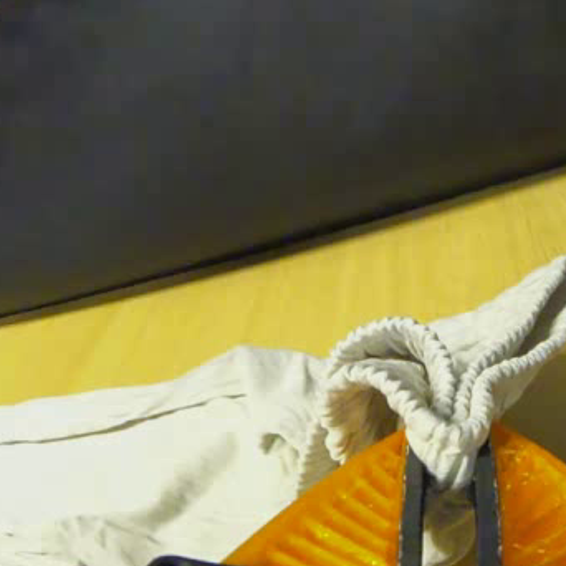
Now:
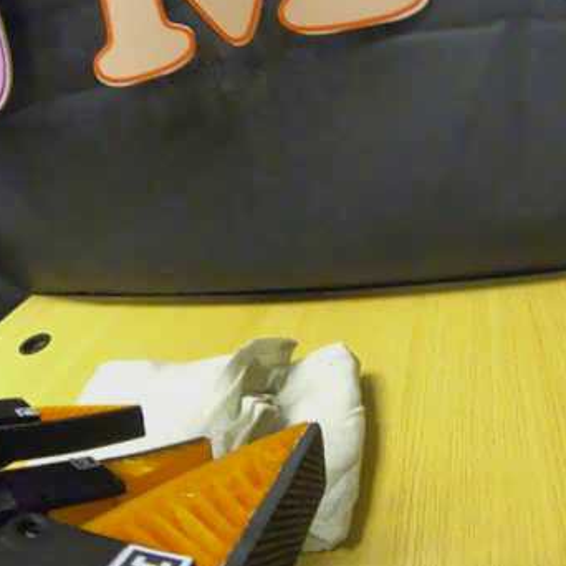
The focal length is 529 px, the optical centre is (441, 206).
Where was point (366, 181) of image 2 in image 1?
[164, 117]
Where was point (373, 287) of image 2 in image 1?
[236, 258]
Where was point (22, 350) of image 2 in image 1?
out of view
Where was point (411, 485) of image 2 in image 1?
hidden
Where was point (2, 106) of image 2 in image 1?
out of view
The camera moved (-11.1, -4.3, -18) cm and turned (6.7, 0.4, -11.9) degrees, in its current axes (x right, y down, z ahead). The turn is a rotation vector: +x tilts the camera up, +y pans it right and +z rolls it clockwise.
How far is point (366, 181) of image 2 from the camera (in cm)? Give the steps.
In image 1: (164, 117)
Lens distortion: too large to triangulate
Depth: about 52.7 cm
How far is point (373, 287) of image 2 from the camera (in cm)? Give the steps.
In image 1: (236, 258)
Lens distortion: too large to triangulate
Depth: about 59.9 cm
